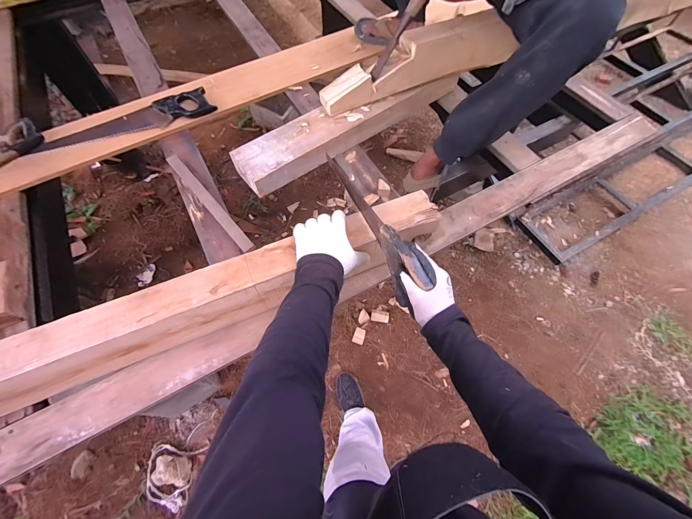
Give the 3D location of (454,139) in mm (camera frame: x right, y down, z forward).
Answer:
(279, -309, 764)

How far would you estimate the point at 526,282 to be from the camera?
1512 mm

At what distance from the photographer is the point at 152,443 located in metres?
1.290

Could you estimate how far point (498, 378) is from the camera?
0.401m

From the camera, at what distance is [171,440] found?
1301mm

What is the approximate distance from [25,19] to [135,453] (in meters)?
2.089

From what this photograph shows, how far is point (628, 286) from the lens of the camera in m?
1.523

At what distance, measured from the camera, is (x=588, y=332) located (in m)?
1.394

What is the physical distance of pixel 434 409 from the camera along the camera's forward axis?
4.185 ft

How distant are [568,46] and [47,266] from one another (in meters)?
1.296

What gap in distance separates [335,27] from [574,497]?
265.5cm

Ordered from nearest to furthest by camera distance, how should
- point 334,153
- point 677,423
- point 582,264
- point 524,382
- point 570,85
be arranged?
point 524,382
point 334,153
point 570,85
point 677,423
point 582,264

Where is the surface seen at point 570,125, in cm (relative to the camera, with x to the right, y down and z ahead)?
(87.1, -51.9, 115.2)

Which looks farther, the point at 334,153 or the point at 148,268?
the point at 148,268

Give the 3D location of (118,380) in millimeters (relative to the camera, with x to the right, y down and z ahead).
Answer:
(-439, 234, 572)

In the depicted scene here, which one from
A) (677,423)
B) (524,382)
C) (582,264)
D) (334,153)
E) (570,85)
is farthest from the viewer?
(582,264)

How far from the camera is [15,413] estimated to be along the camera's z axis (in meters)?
0.549

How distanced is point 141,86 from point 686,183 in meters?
2.921

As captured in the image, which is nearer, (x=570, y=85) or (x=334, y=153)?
(x=334, y=153)

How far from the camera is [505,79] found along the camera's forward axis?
62.3 centimetres

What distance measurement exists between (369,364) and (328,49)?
4.279 ft

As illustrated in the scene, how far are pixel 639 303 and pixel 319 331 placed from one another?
73.07 inches

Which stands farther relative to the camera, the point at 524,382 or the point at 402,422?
the point at 402,422
